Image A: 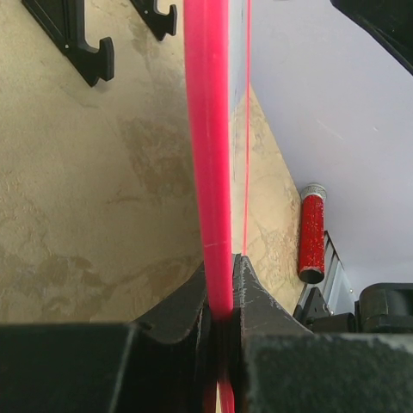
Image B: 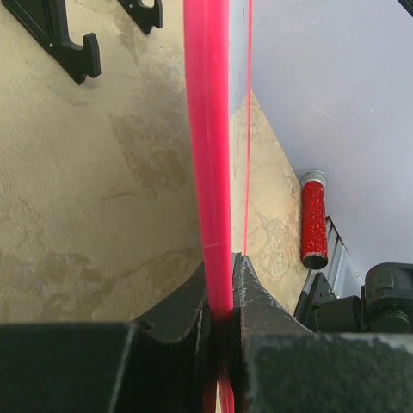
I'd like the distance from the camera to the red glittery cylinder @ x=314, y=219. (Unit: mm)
Approx. 567 millimetres.

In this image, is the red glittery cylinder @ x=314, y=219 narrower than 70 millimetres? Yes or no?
Yes.

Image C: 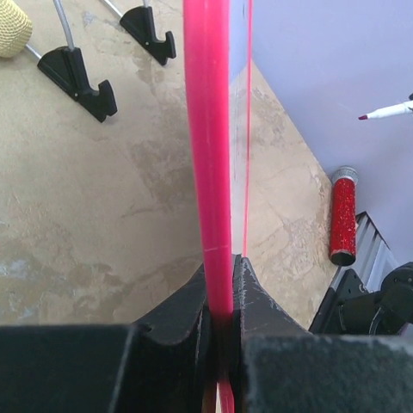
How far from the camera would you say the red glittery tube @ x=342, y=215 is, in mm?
Approx. 576 millimetres.

